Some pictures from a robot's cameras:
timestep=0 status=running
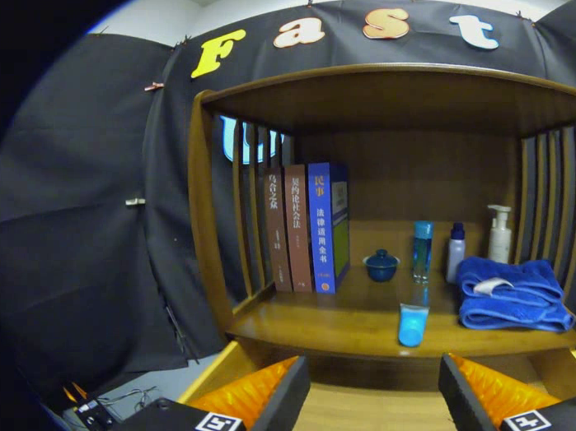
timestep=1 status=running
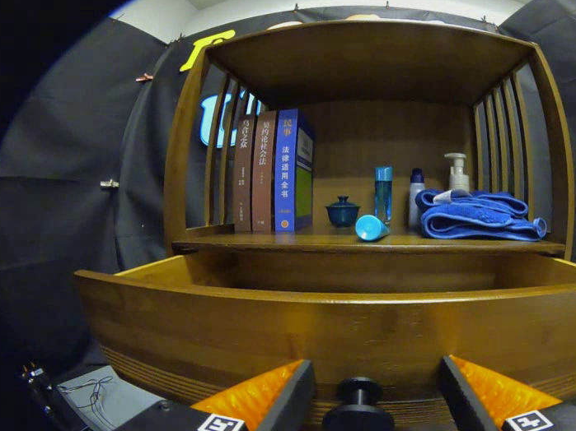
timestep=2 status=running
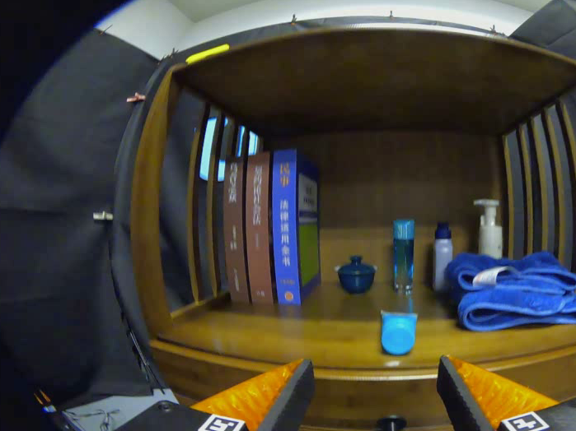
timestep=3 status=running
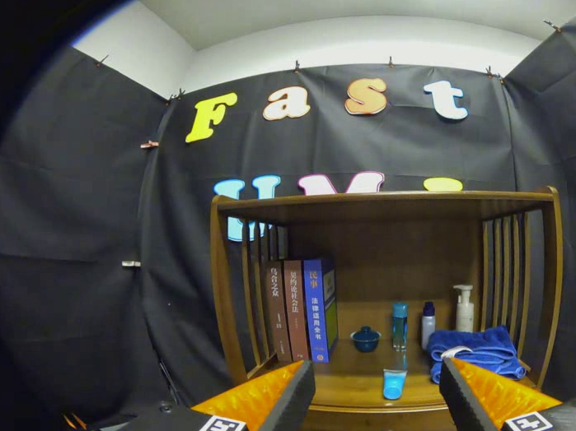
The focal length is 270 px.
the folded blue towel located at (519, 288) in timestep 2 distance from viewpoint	8 inches
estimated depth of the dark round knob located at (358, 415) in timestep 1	4 inches
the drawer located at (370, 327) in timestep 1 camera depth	5 inches
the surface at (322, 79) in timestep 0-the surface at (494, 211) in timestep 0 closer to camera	the surface at (322, 79) in timestep 0
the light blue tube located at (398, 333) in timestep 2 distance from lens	8 inches
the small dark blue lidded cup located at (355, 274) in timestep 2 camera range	17 inches
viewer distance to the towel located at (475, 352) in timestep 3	13 inches
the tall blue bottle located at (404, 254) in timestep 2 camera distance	16 inches
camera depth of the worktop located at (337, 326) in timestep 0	14 inches
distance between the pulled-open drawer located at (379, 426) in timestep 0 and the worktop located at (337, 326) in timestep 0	7 inches
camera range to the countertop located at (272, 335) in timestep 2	11 inches
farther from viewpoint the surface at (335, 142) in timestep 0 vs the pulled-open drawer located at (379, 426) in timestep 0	the surface at (335, 142) in timestep 0
